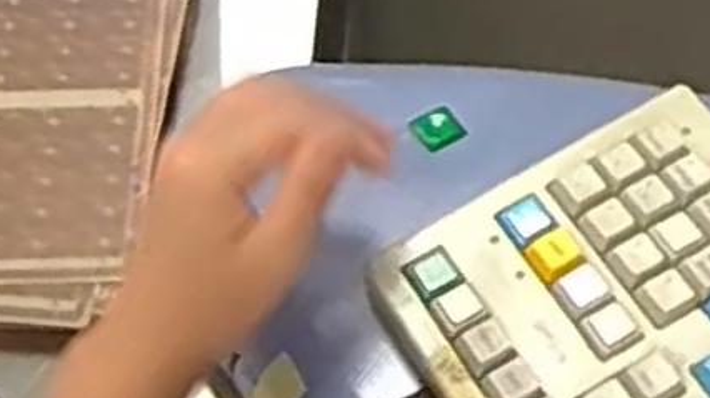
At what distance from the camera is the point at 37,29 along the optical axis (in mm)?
716

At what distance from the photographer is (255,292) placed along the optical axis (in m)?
0.451

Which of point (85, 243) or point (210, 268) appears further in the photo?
point (85, 243)

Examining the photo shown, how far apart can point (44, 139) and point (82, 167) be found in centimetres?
3.0

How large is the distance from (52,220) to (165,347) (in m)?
0.225

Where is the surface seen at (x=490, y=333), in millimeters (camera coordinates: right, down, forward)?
(52, 52, 476)

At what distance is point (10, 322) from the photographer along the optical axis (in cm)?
62.3

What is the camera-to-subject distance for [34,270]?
62.7 cm

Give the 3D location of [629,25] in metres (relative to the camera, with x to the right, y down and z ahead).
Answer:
(0.244, -0.154, 1.100)

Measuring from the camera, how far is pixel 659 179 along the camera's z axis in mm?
499

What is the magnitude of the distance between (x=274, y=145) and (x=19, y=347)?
9.73 inches

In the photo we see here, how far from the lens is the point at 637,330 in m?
0.469

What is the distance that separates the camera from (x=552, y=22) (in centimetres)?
110.1

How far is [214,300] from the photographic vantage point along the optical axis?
44.5 cm

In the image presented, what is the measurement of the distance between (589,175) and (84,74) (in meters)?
0.327

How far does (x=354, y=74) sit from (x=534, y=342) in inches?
6.80

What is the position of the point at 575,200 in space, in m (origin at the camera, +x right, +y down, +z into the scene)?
(0.089, 0.001, 0.501)

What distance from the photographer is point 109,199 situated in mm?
649

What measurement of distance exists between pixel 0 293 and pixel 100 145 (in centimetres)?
9.7
